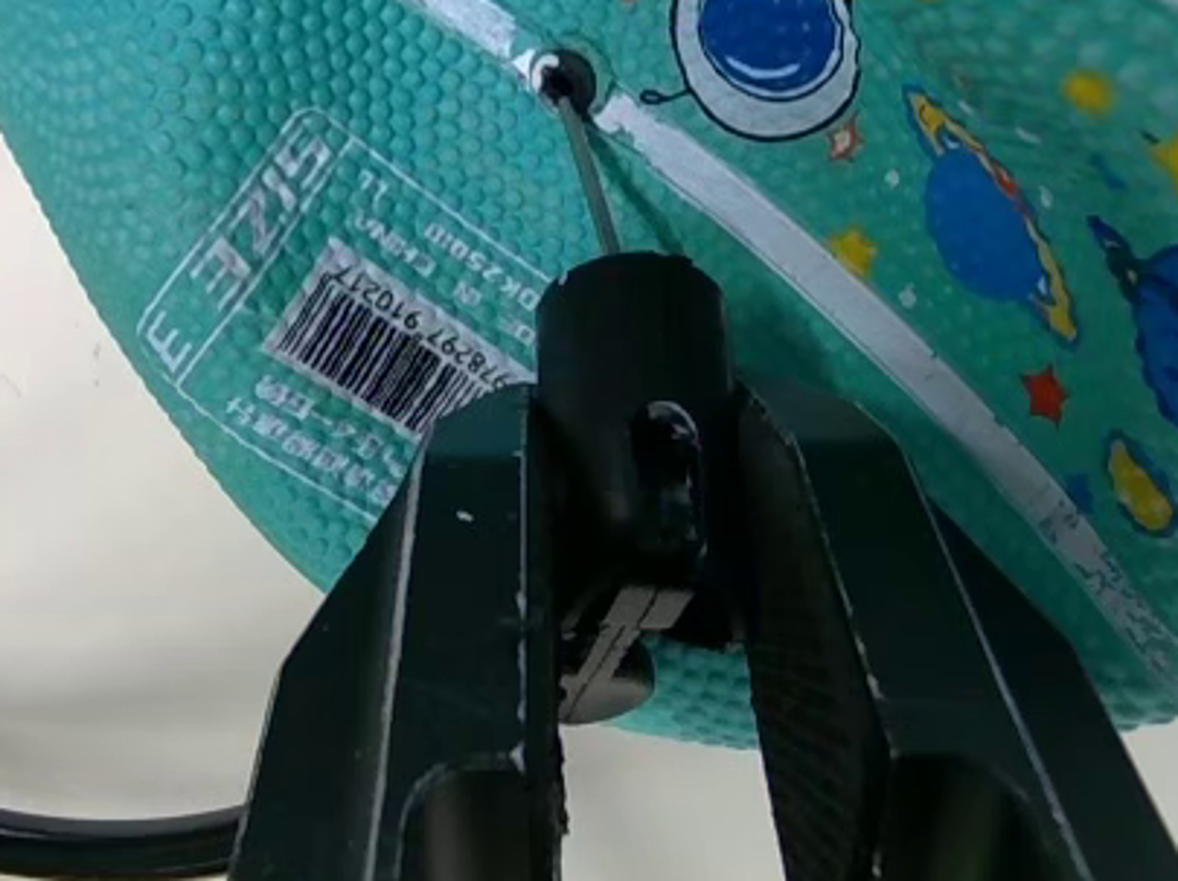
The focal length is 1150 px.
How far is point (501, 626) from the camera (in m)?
0.067
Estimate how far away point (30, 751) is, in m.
0.173
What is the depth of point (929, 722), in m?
0.061
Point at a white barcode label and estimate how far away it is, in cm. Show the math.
Position in the image: (359, 335)
Opposite edges: (361, 405), (430, 304)
Span in pixels = sqrt((430 - 361)^2 + (405 - 304)^2) = 122 px
True span ≈ 1.3 cm
Depth = focal length * true span / span in pixels = 1150 * 1.3 / 122 = 12.3 cm
